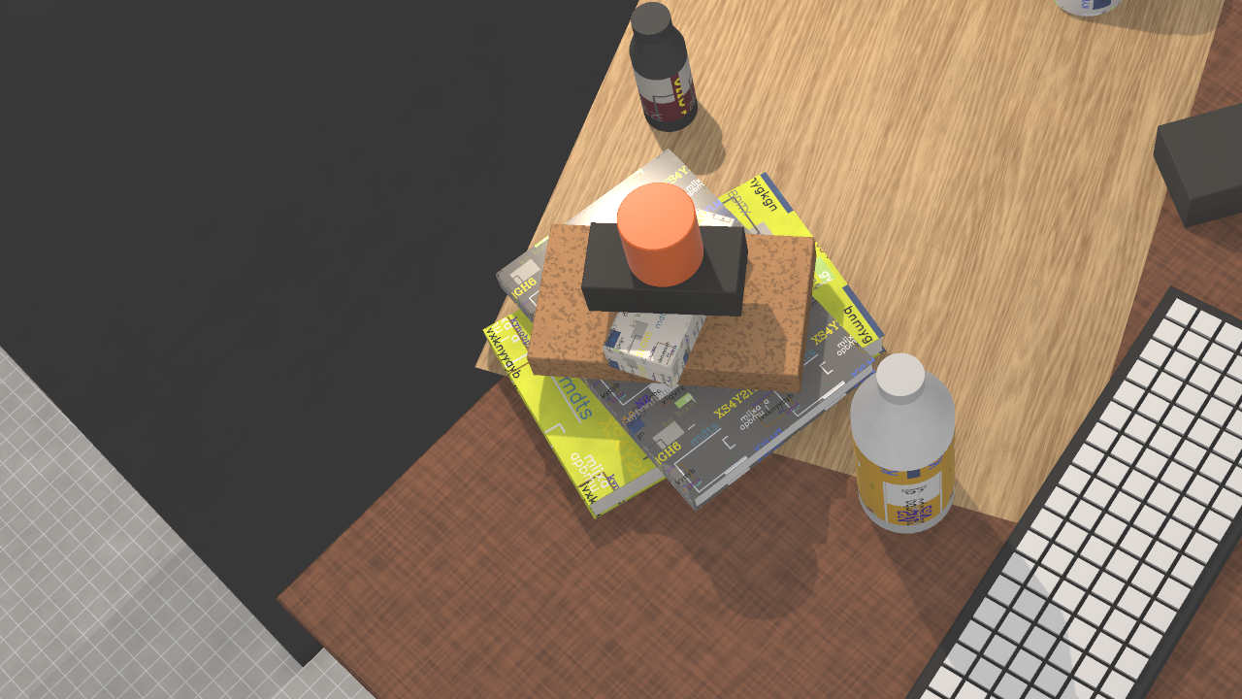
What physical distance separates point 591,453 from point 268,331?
482 mm

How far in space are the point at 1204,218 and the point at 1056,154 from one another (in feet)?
0.400

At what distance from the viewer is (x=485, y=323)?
80.78 inches

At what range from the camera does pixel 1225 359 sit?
1367 millimetres

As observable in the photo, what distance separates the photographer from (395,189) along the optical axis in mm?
1779

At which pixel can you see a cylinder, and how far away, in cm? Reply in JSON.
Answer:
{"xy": [660, 234], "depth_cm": 127.6}

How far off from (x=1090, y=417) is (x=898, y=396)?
0.221 meters

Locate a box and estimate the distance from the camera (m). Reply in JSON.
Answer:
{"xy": [683, 298], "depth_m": 1.322}

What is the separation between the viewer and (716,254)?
1.322 metres

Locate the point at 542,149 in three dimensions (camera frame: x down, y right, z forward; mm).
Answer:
(-197, -77, 1929)

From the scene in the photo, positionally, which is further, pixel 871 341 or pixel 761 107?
pixel 761 107

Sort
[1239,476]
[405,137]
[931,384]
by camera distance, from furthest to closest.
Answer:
[405,137] > [1239,476] > [931,384]

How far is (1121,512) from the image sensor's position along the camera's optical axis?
1327 millimetres

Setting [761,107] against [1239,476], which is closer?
[1239,476]

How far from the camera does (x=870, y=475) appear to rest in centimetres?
129.4

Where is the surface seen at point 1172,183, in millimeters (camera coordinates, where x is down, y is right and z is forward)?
(-122, 406, 1436)

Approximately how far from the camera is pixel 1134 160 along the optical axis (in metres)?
1.469

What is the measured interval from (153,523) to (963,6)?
1.230 meters

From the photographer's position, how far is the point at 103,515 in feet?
7.681
